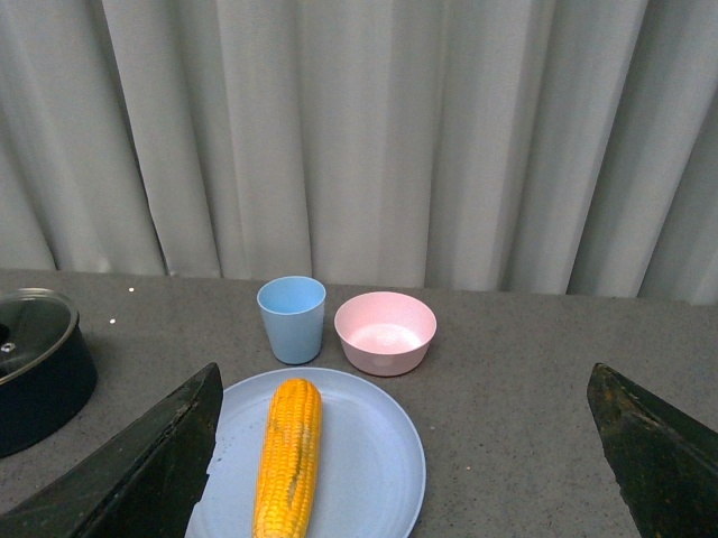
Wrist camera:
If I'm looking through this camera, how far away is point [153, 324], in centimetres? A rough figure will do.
59 cm
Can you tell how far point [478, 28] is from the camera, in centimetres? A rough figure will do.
51 cm
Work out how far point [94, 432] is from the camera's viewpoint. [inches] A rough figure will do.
17 in
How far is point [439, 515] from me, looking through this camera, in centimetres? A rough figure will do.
37 cm
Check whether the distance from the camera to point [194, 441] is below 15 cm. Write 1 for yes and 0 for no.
1
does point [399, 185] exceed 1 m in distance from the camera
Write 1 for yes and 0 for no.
0
